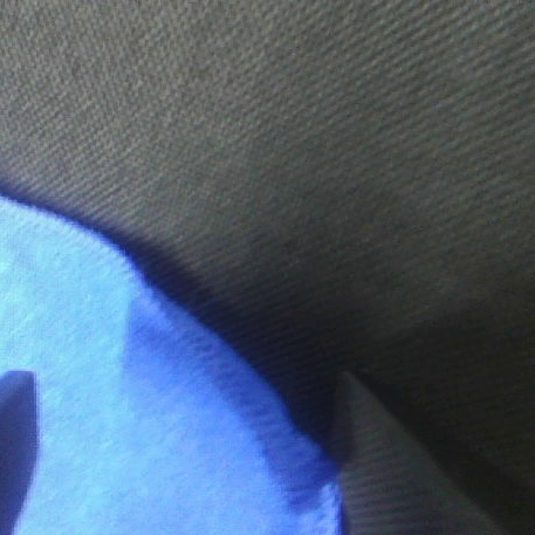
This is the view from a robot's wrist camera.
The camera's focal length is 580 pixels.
- remaining fingertip advance to the towel seen at (x=47, y=340): 2.7 cm
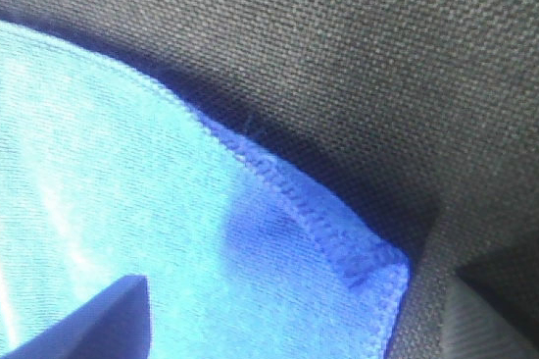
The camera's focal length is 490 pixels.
- remaining fingertip advance to the towel seen at (x=133, y=190): 2.9 cm
